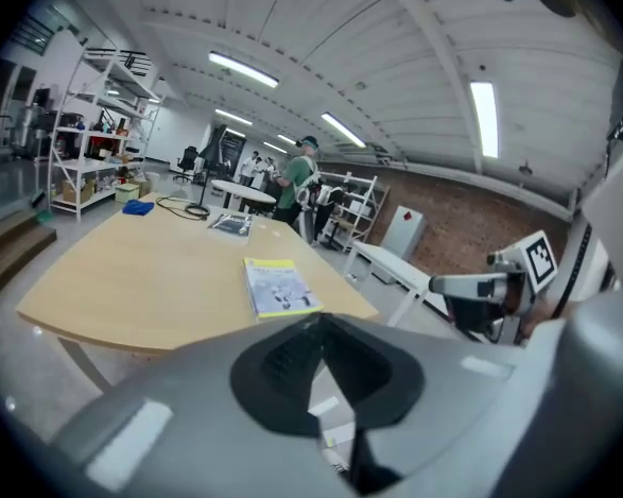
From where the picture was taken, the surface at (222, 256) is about 0.52 metres away.
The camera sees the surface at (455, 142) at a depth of 1.74 metres.
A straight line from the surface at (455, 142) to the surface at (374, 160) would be 2.24 metres long.
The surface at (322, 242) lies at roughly 3.87 metres from the camera.
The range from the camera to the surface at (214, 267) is 0.45 metres.
